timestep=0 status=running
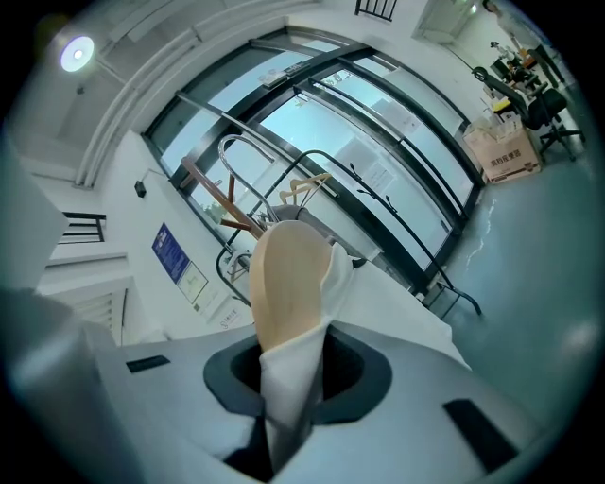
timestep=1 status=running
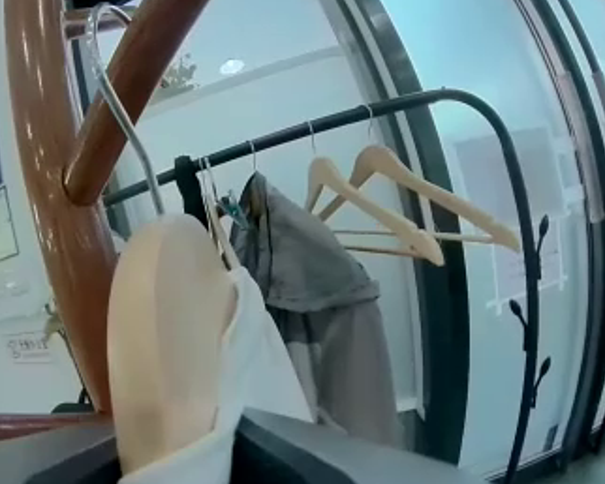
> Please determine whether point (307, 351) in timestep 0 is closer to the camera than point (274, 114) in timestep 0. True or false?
True
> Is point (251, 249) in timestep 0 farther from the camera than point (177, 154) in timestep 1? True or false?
True
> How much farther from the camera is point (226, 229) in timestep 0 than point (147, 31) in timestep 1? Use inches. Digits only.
45.9
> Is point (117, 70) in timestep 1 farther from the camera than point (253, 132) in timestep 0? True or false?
False
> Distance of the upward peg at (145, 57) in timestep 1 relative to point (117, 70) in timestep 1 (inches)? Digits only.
0.4
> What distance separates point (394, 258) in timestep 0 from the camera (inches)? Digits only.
43.9
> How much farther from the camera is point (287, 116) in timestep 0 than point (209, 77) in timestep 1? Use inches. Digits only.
11.3
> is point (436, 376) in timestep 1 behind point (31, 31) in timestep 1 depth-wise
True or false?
True
